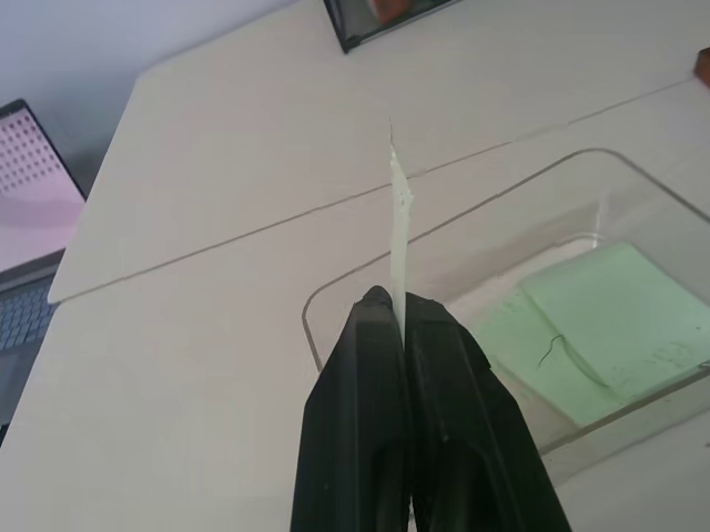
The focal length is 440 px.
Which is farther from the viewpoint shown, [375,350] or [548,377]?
[548,377]

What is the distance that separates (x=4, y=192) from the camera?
25.02 inches

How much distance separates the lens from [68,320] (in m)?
0.355

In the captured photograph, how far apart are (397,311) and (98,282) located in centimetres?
36.8

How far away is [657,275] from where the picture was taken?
0.198 m

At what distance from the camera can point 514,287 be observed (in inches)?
8.59

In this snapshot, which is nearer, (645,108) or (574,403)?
(574,403)

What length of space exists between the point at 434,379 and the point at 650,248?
0.199 m

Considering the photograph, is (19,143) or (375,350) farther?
(19,143)

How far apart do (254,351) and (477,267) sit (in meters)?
0.138

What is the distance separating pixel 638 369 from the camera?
173 mm

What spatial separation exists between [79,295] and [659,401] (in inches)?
16.20

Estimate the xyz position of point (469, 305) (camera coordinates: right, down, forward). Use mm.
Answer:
(59, 20, 227)

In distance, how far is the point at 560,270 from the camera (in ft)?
0.688

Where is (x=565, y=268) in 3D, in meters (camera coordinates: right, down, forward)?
(0.101, 0.001, 0.211)

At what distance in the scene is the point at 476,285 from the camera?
0.759ft

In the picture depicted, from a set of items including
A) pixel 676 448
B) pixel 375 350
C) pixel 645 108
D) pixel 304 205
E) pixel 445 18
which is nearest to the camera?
pixel 375 350

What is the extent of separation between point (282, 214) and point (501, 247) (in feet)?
0.540

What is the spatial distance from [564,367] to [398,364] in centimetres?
14.0

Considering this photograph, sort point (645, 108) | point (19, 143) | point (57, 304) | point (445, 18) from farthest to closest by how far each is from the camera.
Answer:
point (19, 143)
point (445, 18)
point (57, 304)
point (645, 108)

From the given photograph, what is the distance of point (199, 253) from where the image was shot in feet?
1.126

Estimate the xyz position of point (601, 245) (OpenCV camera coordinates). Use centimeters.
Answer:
(12.5, -1.1, 22.1)

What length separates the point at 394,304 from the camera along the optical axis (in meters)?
0.085
